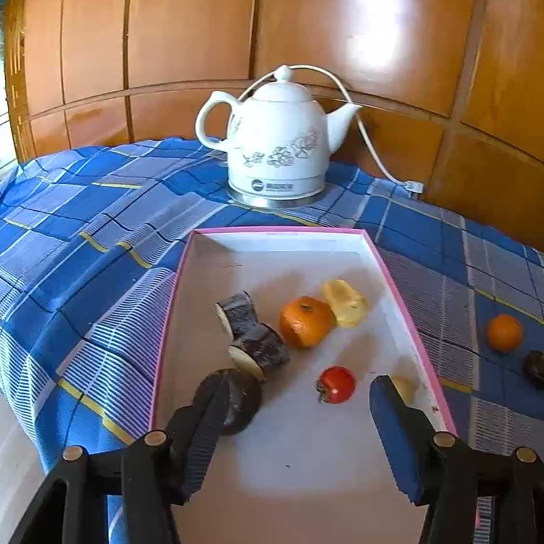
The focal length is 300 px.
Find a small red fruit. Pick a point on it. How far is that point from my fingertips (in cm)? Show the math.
Where the fingertips would meet: at (297, 378), depth ≈ 13.1 cm
Small red fruit: at (336, 384), depth ≈ 19.0 cm
Ahead = object depth - fingertip depth = 19.0 - 13.1 = 5.9 cm
Right of the fingertips ≈ 2.5 cm
Down from the fingertips ≈ 2.0 cm
Straight-line distance = √(ahead² + right² + down²) = √(5.9² + 2.5² + 2.0²) = 6.7 cm
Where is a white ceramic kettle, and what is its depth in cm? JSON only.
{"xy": [277, 140], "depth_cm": 33.4}
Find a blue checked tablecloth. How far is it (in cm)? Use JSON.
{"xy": [84, 236], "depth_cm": 30.1}
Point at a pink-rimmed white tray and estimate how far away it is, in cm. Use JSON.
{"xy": [373, 336], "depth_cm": 25.0}
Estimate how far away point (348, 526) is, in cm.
14.2
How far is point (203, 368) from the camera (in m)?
0.212
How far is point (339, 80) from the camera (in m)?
0.415
